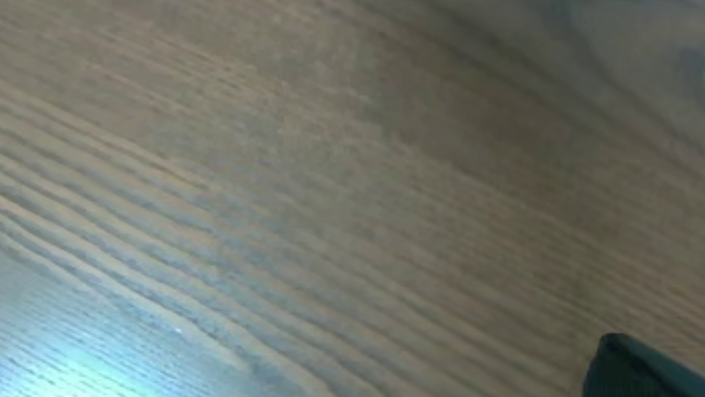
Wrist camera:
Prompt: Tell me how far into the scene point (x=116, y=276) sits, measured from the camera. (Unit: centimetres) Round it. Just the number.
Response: 33

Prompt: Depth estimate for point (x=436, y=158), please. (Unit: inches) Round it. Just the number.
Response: 14

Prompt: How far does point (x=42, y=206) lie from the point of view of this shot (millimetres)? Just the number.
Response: 326

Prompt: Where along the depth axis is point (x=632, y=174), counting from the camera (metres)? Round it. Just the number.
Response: 0.37

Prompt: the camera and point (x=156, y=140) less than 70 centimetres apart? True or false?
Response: True.

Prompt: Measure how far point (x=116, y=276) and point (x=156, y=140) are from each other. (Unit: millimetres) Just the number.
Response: 74

